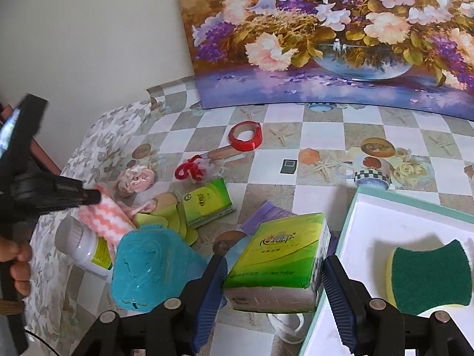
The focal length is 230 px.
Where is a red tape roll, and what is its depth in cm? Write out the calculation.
Pixel: (240, 145)
Edges: (228, 139), (261, 133)
Apparent size = sqrt((261 - 228)^2 + (139 - 133)^2) = 34 px
Physical size: about 5.2 cm
Distance from the camera = focal length * physical size / apparent size = 230 * 5.2 / 34 = 35.2 cm
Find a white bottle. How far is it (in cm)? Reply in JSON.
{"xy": [76, 240], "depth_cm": 20.6}
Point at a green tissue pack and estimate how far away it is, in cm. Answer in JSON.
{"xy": [275, 275], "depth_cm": 9.9}
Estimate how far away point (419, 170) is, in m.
0.27
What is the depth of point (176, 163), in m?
0.36
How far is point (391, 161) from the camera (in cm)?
28.8
